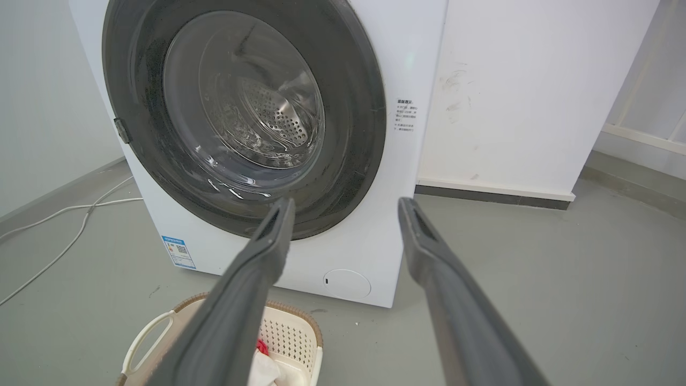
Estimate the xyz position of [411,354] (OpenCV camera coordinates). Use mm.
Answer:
(160, 365, 579)

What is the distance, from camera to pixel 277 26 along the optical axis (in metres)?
0.353

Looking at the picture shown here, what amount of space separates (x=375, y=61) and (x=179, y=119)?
0.400m

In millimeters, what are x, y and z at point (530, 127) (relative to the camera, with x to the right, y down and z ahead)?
(652, -212, 885)

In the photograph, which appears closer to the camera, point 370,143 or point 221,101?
point 370,143

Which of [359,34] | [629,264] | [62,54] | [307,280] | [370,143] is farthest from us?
[62,54]

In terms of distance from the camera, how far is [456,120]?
93.1 cm

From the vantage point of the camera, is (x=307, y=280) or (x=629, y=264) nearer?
(x=307, y=280)

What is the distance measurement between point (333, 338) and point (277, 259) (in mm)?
615

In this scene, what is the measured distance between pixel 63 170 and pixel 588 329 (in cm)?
182.3

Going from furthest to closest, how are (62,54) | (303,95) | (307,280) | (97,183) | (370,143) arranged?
1. (97,183)
2. (62,54)
3. (307,280)
4. (303,95)
5. (370,143)

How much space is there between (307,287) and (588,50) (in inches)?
41.22

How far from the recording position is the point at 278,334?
0.543 m

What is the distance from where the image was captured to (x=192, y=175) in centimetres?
52.9

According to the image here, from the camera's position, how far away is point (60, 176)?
1.018m

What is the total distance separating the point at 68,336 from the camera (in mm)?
599

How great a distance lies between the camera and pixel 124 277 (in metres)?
0.750

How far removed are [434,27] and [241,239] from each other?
1.823ft

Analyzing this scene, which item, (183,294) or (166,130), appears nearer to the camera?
(166,130)

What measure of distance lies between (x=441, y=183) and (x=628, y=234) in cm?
67.4

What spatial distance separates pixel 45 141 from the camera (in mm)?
951

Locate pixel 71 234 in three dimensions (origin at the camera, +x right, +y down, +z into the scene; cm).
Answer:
(-95.1, 15.9, 90.5)

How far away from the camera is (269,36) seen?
39.6cm
